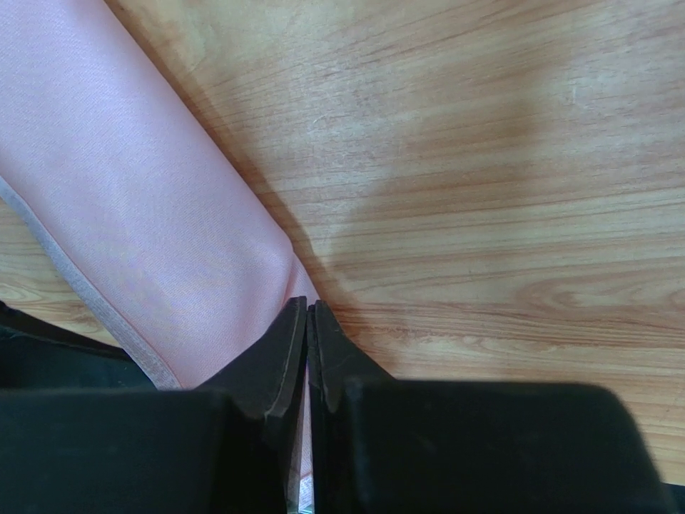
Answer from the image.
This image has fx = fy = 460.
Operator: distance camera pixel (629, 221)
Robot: Approximately 12.8 cm.
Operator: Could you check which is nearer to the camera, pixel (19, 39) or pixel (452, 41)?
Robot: Pixel (452, 41).
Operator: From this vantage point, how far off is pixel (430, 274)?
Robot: Approximately 15.3 cm.
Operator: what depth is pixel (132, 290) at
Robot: Approximately 16.1 cm.
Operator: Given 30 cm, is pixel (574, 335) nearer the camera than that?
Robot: Yes.
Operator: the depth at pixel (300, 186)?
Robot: Approximately 15.1 cm.
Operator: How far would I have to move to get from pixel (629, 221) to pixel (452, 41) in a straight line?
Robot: Approximately 6.7 cm.
